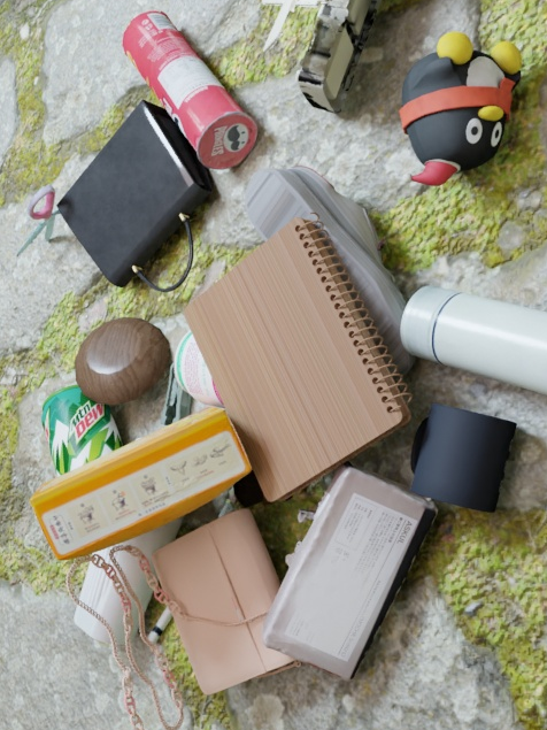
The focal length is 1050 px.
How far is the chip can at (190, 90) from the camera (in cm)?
121.3
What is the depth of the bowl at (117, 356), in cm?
121.4
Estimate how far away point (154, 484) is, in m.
0.97
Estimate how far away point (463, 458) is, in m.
0.87
